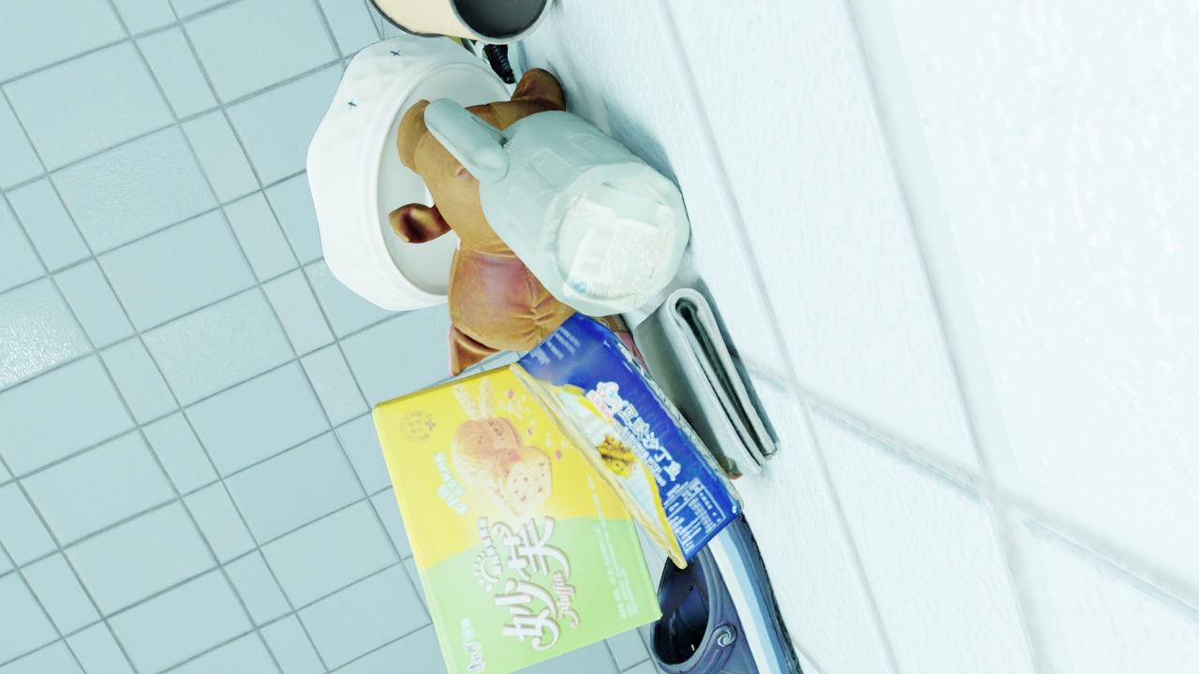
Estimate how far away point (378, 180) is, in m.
0.607
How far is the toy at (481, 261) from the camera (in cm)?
58.9
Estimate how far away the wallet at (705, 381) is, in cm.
49.2
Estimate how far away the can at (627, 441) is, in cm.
45.8
